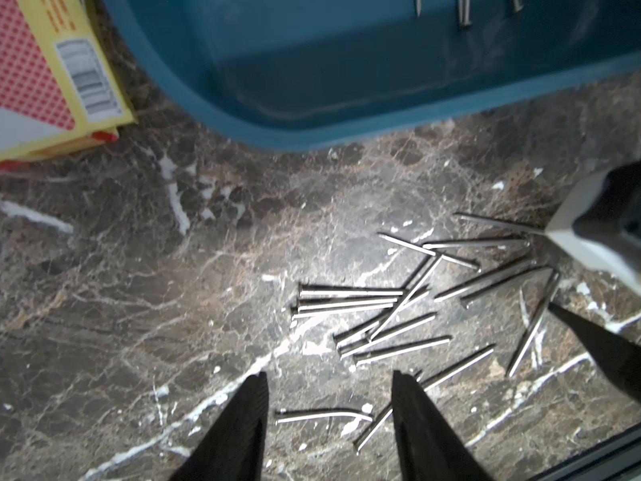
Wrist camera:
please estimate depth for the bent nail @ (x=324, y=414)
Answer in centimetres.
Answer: In camera coordinates, the bent nail @ (x=324, y=414) has a depth of 19.3cm.
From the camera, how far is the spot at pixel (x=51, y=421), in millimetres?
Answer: Looking through the camera, the spot at pixel (x=51, y=421) is about 168mm away.
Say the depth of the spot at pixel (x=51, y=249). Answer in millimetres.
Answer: The z-distance from the camera to the spot at pixel (x=51, y=249) is 146mm.
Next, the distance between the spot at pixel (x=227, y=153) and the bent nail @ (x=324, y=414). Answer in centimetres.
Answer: As the crow flies, the spot at pixel (x=227, y=153) to the bent nail @ (x=324, y=414) is 17.4cm.
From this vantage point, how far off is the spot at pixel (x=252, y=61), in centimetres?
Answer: In this image, the depth of the spot at pixel (x=252, y=61) is roughly 13.2cm.
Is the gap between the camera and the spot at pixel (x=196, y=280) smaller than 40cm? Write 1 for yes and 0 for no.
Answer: 1
